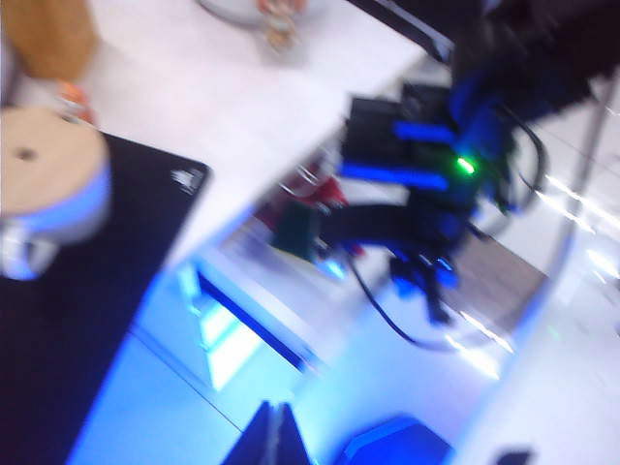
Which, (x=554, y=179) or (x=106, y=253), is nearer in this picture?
(x=106, y=253)

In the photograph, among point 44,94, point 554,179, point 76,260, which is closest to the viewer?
point 76,260

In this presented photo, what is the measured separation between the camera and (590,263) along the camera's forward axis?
1.617 feet

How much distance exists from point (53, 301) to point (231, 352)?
1.809 ft

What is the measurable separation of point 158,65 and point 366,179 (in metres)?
0.331

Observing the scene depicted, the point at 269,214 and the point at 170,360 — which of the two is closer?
the point at 269,214

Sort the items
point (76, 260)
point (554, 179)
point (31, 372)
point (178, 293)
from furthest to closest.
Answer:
point (554, 179) → point (178, 293) → point (76, 260) → point (31, 372)

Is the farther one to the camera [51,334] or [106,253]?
[106,253]

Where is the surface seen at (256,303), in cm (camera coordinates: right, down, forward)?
(-6.3, 7.1, 44.7)

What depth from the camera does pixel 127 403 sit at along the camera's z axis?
1008 mm

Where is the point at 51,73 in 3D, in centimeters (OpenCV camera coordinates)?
(-28.1, -17.0, 46.5)

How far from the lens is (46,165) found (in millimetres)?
325

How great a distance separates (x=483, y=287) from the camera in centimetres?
131.4

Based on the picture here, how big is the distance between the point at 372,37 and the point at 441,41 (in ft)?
4.184

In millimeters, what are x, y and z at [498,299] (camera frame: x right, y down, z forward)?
(530, 195, 1300)

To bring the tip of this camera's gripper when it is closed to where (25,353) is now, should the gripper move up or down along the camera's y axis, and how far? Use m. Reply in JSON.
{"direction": "down", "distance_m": 0.052}

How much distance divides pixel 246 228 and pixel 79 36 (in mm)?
267

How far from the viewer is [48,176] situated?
32.1cm

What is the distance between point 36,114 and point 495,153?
1.123 feet

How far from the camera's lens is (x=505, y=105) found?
0.819 ft

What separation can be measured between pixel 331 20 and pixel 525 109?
432 millimetres

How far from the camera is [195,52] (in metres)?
0.530

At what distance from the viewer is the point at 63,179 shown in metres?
0.322

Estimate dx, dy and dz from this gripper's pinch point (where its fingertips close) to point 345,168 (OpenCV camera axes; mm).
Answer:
(28, -84, 212)

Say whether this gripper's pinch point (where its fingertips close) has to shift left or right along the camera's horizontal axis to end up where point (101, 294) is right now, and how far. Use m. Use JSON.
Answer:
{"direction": "left", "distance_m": 0.170}

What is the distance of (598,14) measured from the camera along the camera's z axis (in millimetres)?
211

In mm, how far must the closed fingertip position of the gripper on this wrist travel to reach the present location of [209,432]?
1027
